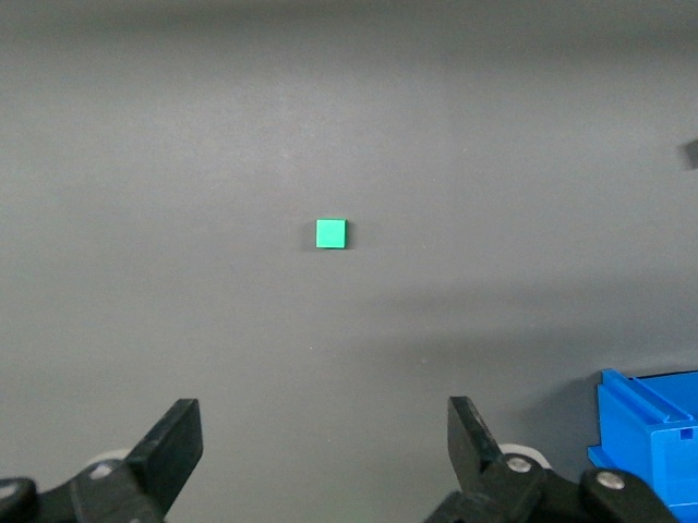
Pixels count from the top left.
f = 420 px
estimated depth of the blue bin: 17.6 inches
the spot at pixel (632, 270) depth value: 22.0 inches
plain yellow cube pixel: no plain yellow cube in this image
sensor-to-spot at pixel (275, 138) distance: 21.6 inches
